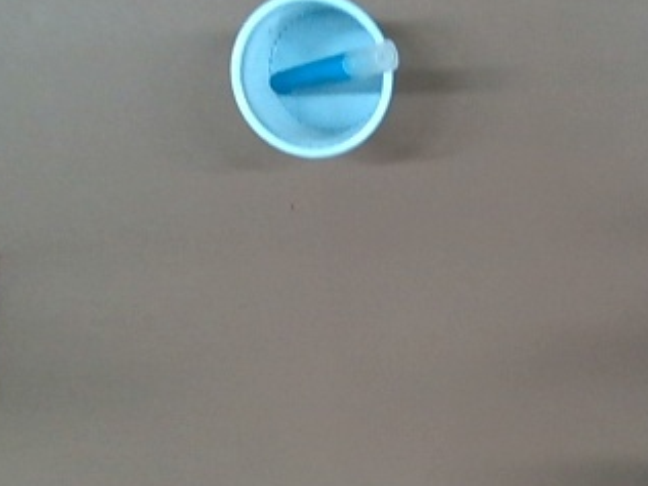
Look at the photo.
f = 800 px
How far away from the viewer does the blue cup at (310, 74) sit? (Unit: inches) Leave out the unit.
20.6
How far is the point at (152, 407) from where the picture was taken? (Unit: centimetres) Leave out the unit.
63.0
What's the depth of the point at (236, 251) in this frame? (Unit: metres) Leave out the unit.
0.592
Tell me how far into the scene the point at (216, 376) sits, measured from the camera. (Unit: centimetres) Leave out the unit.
61.7
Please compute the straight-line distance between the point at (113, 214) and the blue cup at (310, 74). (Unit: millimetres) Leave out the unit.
182
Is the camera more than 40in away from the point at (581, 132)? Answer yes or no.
no
